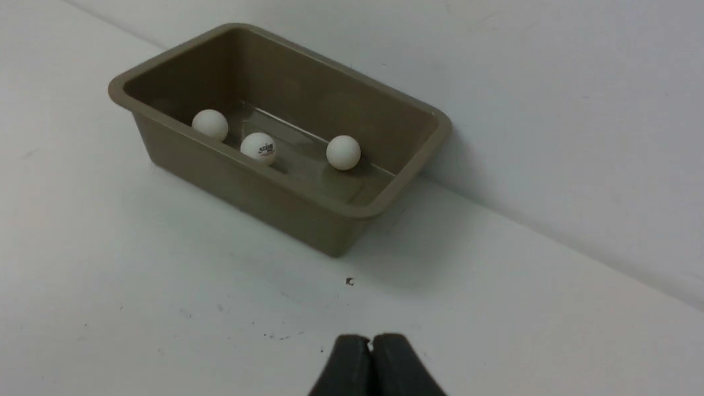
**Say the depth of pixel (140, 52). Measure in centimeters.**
83.4

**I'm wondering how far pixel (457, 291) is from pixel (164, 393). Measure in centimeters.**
29.5

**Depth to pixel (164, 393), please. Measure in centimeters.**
46.2

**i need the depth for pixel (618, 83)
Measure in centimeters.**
58.4

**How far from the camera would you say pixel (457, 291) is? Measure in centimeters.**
60.5

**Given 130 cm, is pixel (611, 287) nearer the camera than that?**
yes

